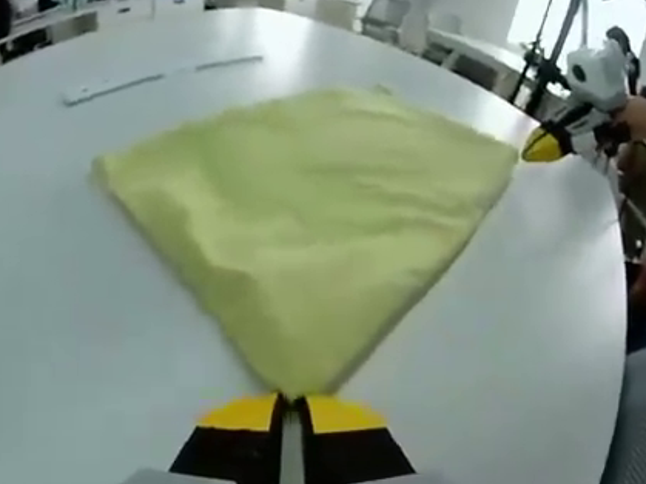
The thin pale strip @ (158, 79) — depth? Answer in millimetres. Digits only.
335
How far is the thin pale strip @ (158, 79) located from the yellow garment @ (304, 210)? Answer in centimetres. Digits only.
29.8
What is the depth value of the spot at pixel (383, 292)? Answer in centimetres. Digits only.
16.5
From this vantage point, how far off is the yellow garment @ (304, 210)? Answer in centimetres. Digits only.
19.9
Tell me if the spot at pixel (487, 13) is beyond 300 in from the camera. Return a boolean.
False
